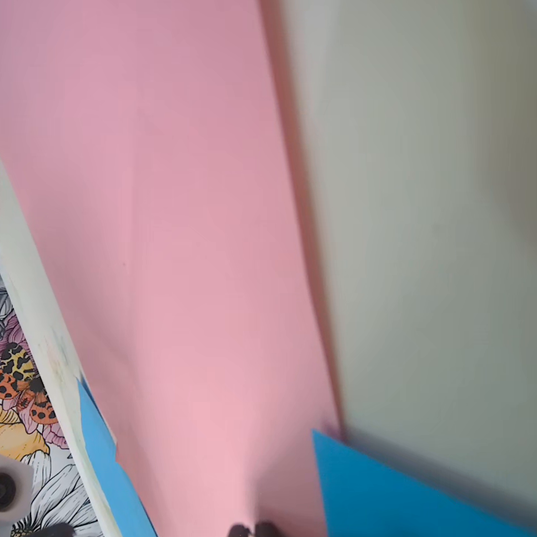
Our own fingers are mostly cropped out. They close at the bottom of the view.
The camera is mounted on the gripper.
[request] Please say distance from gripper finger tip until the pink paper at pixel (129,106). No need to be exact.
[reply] ~4 in
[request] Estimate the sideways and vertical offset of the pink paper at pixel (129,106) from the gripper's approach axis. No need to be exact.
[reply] left by 1 in, up by 4 in
